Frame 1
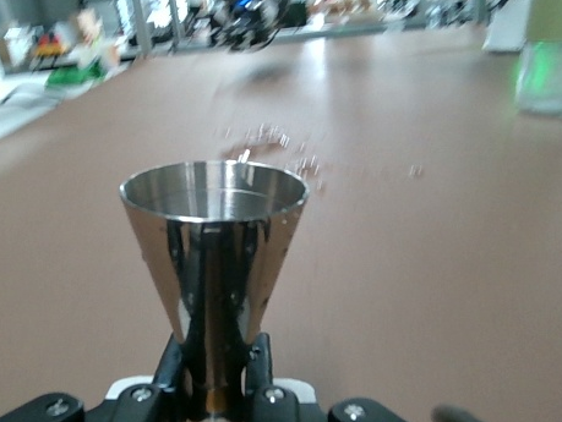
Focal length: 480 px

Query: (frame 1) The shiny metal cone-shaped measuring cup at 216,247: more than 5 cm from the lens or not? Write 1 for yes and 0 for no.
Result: 1
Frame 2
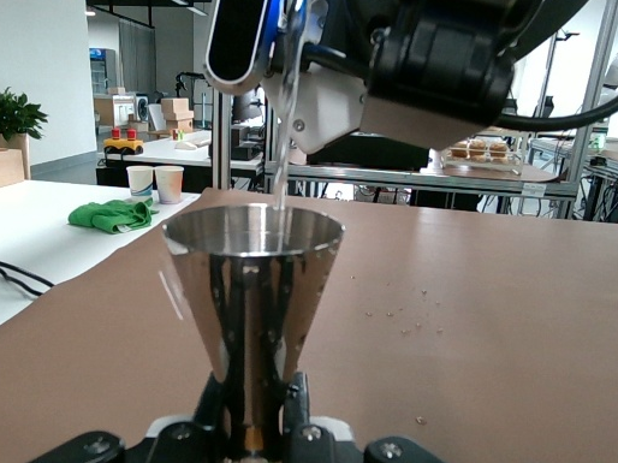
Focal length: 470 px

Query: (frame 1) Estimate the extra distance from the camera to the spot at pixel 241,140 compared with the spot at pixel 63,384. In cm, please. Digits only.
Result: 37.6
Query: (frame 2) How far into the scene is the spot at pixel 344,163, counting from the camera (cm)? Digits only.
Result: 186.6
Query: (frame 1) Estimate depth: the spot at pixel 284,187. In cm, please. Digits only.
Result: 13.3
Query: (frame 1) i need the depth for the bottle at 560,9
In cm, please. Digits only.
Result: 54.2
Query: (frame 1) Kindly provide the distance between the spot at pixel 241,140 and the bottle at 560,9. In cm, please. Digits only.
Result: 39.2
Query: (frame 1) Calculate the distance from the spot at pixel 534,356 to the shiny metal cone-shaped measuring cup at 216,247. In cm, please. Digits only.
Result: 19.4
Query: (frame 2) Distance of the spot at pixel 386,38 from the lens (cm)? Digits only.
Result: 18.0
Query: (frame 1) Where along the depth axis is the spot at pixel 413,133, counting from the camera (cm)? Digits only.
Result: 56.8
